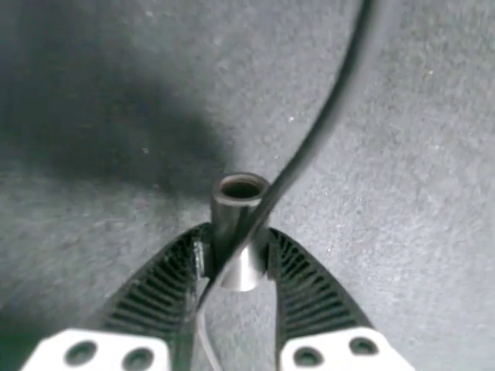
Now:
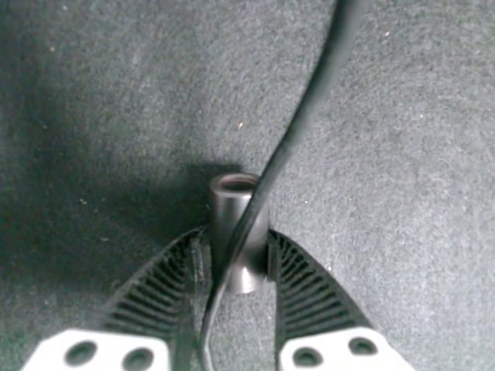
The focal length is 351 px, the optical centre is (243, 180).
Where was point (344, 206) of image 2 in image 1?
[354, 204]
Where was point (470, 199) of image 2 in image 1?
[451, 220]
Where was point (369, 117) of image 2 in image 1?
[393, 137]
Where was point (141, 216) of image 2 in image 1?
[191, 174]
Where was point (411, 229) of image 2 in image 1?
[401, 233]
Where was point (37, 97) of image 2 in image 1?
[130, 54]
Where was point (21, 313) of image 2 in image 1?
[71, 231]
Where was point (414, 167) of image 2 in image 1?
[416, 185]
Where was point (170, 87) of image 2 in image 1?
[243, 74]
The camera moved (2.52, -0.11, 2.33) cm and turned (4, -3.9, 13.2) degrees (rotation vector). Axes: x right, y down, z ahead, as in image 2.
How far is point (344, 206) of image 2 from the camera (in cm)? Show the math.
Same point in image 1: (354, 204)
Lens distortion: small
Corrected for the turn = (354, 204) rotated by (-4, 3.9, -13.2) degrees = (387, 200)
Disparity in x = 387 - 344 = 43 px
Pixels from centre = 387 - 243 = 144 px
Depth = (focal length * move right - pixels from centre * move ahead) / disparity = (351 * 2.52 - 144 * 2.33) / 43 = (884.52 - 335.52) / 43 = 549 / 43 = 12.8 cm
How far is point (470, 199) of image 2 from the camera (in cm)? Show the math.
Same point in image 1: (451, 220)
Lens distortion: small
Corrected for the turn = (451, 220) rotated by (-4, 3.9, -13.2) degrees = (493, 193)
Disparity in x = 493 - 470 = 23 px
Pixels from centre = 493 - 243 = 250 px
Depth = (focal length * move right - pixels from centre * move ahead) / disparity = (351 * 2.52 - 250 * 2.33) / 23 = (884.52 - 582.5) / 23 = 302.02 / 23 = 13.1 cm
